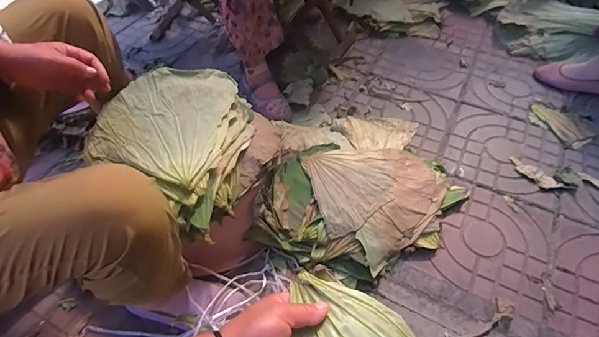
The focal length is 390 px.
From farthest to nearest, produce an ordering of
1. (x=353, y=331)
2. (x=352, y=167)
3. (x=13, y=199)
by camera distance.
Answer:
(x=352, y=167)
(x=13, y=199)
(x=353, y=331)

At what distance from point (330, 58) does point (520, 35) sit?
2.238 feet

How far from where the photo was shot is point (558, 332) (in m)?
0.785

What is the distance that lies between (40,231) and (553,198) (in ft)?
3.540

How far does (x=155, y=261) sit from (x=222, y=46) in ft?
3.292

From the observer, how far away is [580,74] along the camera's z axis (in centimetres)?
119.2

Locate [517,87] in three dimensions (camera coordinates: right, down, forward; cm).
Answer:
(70.3, -26.2, 124.4)

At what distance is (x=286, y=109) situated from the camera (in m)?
1.117

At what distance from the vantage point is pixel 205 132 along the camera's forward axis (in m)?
0.762

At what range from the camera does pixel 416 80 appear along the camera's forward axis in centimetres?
127.2

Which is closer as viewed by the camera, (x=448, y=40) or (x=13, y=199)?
(x=13, y=199)

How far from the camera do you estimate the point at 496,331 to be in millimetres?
791

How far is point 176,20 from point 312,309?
53.48 inches

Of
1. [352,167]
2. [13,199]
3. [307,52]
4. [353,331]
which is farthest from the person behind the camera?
[307,52]

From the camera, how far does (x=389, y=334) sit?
14.64 inches

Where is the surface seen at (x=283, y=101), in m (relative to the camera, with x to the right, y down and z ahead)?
(-0.048, -0.195, 1.125)

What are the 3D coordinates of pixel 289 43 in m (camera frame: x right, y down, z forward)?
(-0.033, -0.404, 1.251)

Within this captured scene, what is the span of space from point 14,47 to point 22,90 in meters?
0.080

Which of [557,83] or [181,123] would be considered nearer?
[181,123]

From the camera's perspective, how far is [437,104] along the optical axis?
3.911 ft

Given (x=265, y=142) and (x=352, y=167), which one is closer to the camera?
(x=265, y=142)

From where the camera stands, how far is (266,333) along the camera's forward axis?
33.1 cm

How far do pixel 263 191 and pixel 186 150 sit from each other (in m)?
0.180
